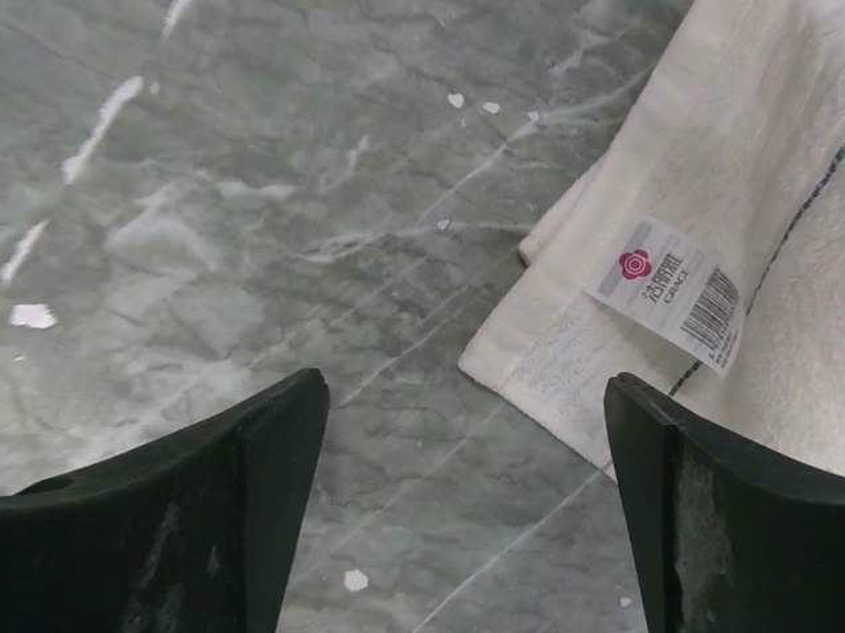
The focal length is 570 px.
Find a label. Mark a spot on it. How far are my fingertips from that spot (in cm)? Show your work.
Where the fingertips would meet: at (464, 386), depth ≈ 14.9 cm
Label: at (660, 282), depth ≈ 17.0 cm
Ahead = object depth - fingertip depth = 17.0 - 14.9 = 2.1 cm
Right of the fingertips ≈ 5.7 cm
Down from the fingertips ≈ -2.8 cm
Distance = √(ahead² + right² + down²) = √(2.1² + 5.7² + (-2.8)²) = 6.7 cm
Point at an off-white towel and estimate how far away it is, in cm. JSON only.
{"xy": [832, 154], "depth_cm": 13.6}
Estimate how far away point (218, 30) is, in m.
0.142
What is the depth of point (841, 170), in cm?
13.4
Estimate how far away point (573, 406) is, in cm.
18.5
